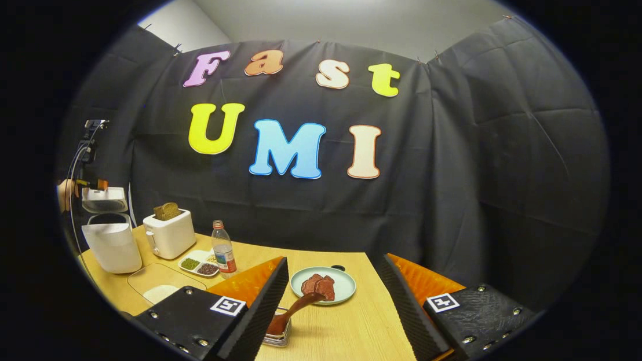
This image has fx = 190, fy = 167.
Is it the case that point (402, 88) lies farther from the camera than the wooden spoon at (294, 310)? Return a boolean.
True
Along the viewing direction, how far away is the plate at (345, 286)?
Seen from the camera, the plate at (345, 286) lies at a depth of 47.6 cm.
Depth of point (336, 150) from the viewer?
Point (336, 150) appears at a camera distance of 85.5 cm.
